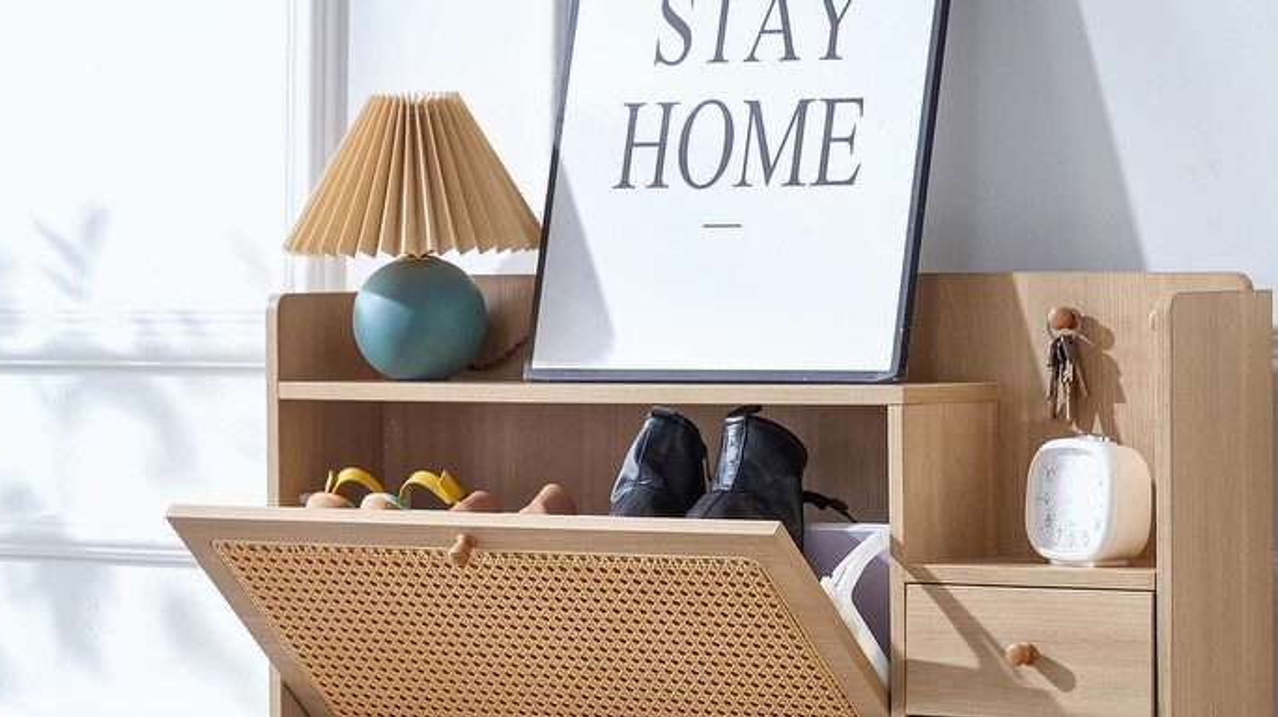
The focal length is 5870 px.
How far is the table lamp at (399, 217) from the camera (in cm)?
580.9
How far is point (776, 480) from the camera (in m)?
5.499
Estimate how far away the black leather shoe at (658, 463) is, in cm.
561.1
